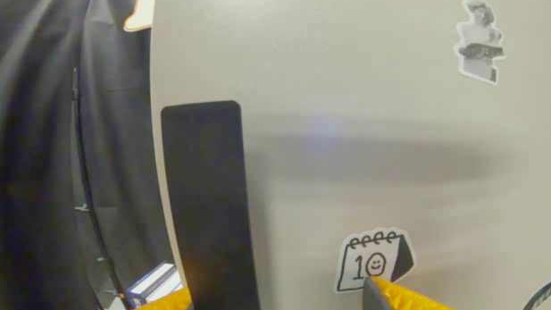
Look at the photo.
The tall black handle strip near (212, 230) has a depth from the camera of 11.0 cm.
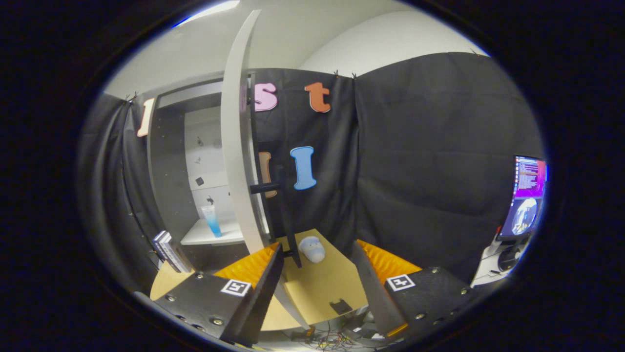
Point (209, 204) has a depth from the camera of 61.1 cm.
